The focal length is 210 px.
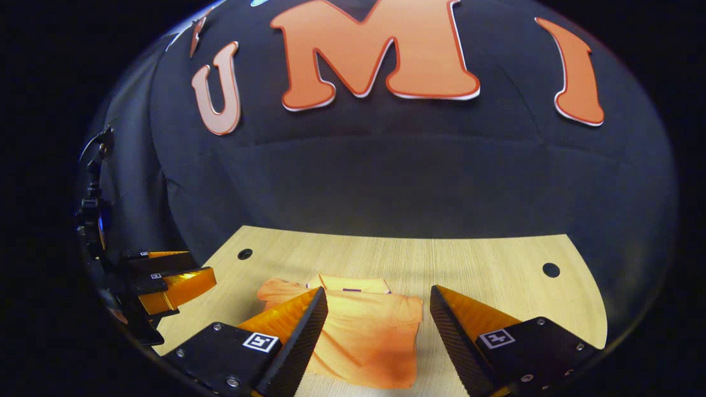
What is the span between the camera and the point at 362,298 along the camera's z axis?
33.8cm

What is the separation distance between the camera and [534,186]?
290mm

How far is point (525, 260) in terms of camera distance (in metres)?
0.33

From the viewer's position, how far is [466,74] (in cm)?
22.0

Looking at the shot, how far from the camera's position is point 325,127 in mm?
364

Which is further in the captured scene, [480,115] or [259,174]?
[259,174]

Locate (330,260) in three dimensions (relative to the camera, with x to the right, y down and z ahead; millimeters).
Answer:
(-57, 167, 473)

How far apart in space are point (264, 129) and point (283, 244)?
0.36 meters

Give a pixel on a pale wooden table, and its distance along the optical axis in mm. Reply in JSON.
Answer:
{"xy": [492, 258], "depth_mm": 370}

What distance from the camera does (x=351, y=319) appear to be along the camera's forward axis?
0.30m

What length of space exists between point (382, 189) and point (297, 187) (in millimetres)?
210

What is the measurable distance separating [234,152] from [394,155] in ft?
1.40

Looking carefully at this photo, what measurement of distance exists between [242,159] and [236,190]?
0.14 meters

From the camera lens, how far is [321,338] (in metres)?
0.27

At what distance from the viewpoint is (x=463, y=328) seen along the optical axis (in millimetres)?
72

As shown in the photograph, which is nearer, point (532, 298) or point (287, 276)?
point (532, 298)

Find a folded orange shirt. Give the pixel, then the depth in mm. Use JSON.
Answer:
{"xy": [372, 341], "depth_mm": 251}

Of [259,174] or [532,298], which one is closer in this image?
[532,298]

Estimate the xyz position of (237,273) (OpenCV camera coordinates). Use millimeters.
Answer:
(-313, 218, 450)
